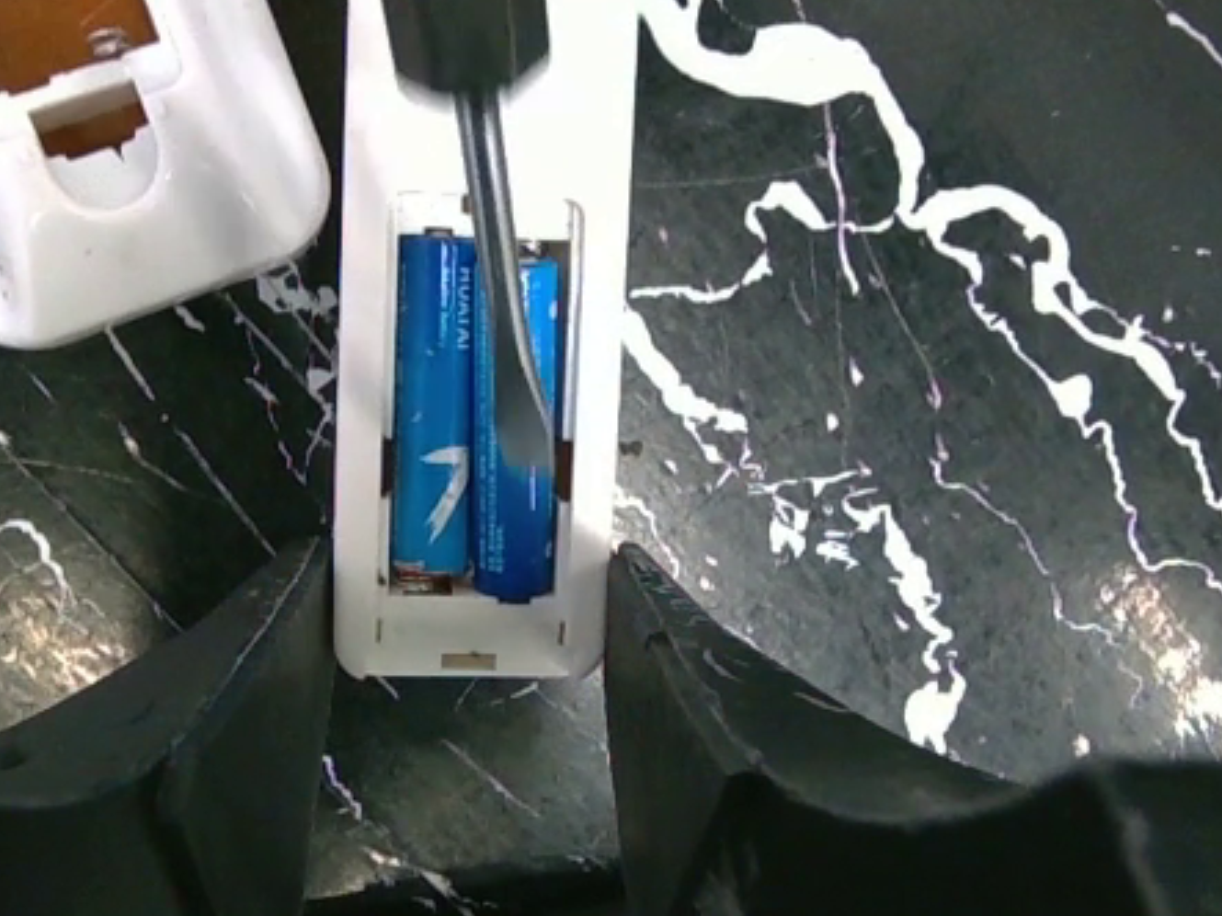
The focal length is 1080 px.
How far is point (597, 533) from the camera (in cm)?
13.8
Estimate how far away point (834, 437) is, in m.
0.17
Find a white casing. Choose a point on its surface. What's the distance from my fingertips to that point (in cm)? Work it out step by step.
Where the fingertips would meet: at (464, 572), depth ~ 14.9 cm
White casing: at (569, 117), depth ~ 13.1 cm
Ahead = object depth - fingertip depth = 13.1 - 14.9 = -1.8 cm
Right of the fingertips ~ 1.3 cm
Down from the fingertips ~ -5.8 cm
Distance = sqrt(ahead**2 + right**2 + down**2) = sqrt((-1.8)**2 + 1.3**2 + (-5.8)**2) = 6.2 cm
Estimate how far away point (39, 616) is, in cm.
14.6
